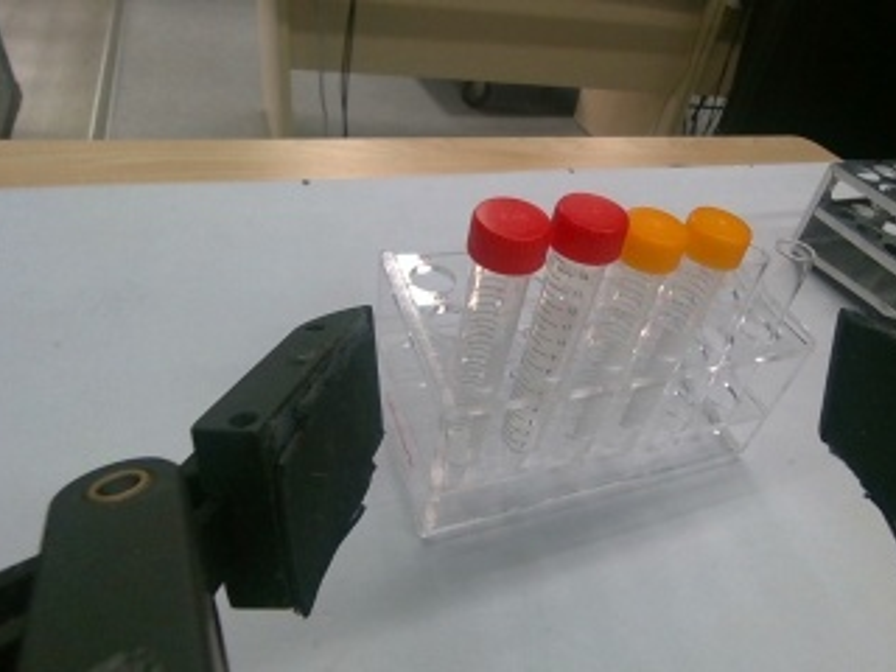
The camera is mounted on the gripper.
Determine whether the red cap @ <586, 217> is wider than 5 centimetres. No.
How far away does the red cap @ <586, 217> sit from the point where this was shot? Roughly 16.3 centimetres.
